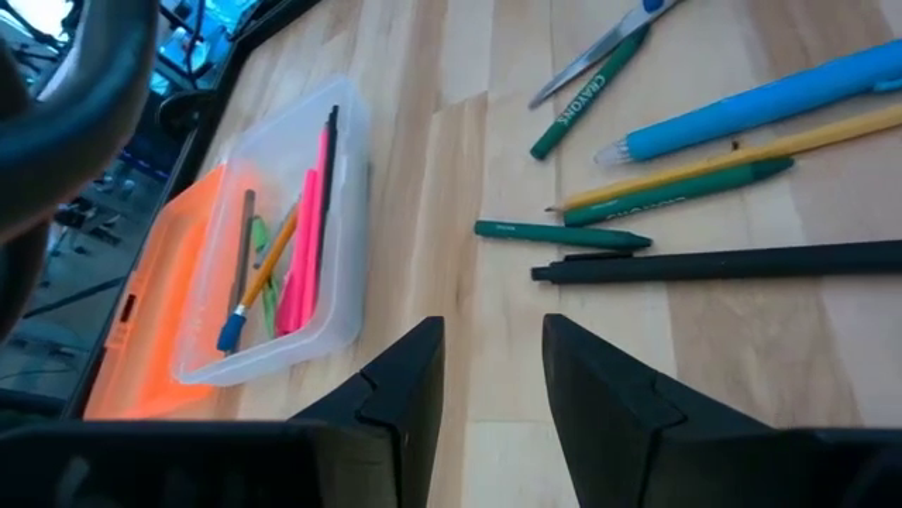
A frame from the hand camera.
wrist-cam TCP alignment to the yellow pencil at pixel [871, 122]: Right: 134 mm, up: 46 mm
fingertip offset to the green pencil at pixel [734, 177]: Right: 97 mm, up: 25 mm, forward: 78 mm
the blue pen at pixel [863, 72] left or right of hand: Right
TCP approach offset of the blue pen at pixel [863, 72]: 76 mm
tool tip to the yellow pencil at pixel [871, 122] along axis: 67 mm
